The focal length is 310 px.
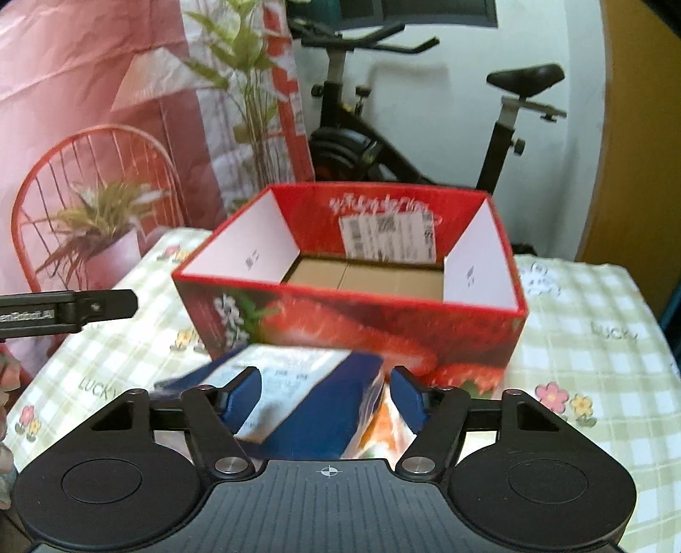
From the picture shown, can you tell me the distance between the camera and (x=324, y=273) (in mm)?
462

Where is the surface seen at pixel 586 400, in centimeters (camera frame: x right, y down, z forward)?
(27.8, 10.9, 24.0)

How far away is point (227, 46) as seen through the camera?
0.606 meters

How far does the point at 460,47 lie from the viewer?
81.6 cm

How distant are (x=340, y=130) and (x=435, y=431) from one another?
112.8cm

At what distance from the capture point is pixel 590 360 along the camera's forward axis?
0.275m

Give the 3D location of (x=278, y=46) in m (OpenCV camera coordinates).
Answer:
(-0.142, -0.756, 0.730)

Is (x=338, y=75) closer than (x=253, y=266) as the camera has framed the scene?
No

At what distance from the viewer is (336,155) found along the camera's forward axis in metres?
1.062

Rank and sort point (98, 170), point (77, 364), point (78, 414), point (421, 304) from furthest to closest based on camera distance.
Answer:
point (98, 170) → point (77, 364) → point (78, 414) → point (421, 304)

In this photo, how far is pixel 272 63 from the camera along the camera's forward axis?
74.4cm

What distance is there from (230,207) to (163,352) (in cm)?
55.1

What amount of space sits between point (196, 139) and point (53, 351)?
57.9cm

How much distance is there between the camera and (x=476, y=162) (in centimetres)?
106.8

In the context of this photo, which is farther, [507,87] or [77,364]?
[507,87]

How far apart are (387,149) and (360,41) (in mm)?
423

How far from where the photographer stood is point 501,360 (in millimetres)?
217

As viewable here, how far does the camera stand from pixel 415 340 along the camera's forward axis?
0.230 metres

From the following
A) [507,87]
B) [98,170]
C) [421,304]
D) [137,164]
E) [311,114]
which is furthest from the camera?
[311,114]

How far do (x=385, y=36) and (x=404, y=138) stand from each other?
612 mm

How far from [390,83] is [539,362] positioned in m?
1.199

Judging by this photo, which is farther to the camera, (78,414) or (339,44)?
(339,44)

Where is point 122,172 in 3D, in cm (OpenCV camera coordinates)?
(-42.1, -25.9, 52.5)
